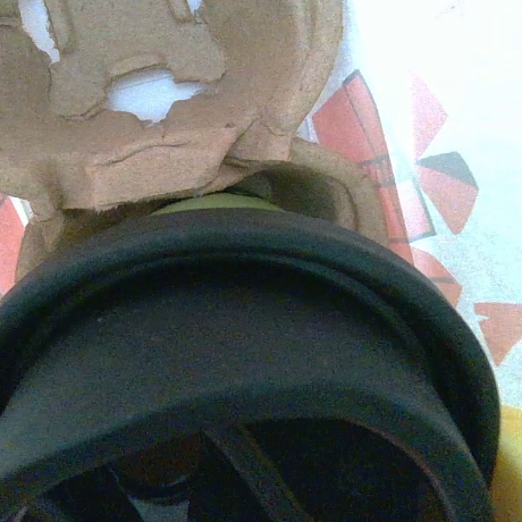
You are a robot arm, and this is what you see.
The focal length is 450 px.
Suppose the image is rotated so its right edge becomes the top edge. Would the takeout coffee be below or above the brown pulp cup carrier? Above.
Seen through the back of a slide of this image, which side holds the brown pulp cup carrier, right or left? Right.
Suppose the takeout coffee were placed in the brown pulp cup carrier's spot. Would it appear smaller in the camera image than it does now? Yes.
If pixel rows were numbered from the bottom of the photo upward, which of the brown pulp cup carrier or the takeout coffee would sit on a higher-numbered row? The brown pulp cup carrier.
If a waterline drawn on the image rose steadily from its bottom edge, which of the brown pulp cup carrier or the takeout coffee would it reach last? The brown pulp cup carrier.
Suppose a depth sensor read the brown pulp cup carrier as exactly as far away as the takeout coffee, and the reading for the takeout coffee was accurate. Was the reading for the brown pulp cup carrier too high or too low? Too low.
